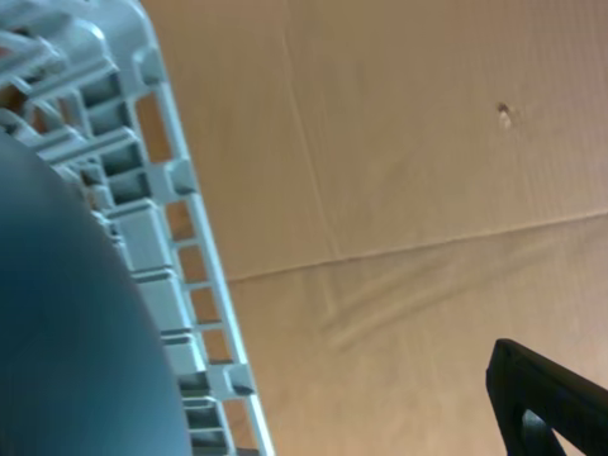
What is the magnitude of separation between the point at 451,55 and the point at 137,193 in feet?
1.06

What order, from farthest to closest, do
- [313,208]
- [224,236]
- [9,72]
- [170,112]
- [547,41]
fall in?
[224,236]
[313,208]
[547,41]
[170,112]
[9,72]

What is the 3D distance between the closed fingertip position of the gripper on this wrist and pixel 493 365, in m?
0.05

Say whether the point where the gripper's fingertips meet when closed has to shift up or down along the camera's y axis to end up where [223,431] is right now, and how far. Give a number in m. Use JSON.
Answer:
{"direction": "down", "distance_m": 0.152}

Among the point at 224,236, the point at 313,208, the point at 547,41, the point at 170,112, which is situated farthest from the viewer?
the point at 224,236

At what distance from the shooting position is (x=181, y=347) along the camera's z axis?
37.7cm

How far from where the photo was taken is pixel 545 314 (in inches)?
17.11

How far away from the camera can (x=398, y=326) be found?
0.48 meters

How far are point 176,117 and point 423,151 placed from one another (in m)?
0.25

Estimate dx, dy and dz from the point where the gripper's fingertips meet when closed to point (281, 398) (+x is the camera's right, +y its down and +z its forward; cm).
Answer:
(-2.4, 19.1, 44.9)

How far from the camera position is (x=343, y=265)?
484 mm

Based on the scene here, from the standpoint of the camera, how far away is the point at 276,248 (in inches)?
19.81

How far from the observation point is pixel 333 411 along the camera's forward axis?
0.53m

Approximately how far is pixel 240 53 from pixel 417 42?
0.19 m

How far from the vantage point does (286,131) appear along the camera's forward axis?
0.47m

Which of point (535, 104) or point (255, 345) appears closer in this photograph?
point (535, 104)

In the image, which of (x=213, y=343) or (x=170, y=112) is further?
(x=213, y=343)

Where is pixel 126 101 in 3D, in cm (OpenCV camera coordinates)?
(-15.3, -10.8, 34.2)

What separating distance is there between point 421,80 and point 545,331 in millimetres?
287

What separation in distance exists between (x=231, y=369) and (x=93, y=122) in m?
0.25

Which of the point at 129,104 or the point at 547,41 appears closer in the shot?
the point at 129,104

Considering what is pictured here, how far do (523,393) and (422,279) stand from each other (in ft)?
1.29

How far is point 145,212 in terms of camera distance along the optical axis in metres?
0.36

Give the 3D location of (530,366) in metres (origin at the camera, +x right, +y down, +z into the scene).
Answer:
(0.043, 0.027, 0.082)

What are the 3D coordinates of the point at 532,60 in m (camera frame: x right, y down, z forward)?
(0.208, -0.153, 0.385)

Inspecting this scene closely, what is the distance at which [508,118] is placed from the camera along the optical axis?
40.2 cm

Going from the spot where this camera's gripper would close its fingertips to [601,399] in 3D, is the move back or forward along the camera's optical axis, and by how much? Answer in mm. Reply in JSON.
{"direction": "back", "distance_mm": 25}
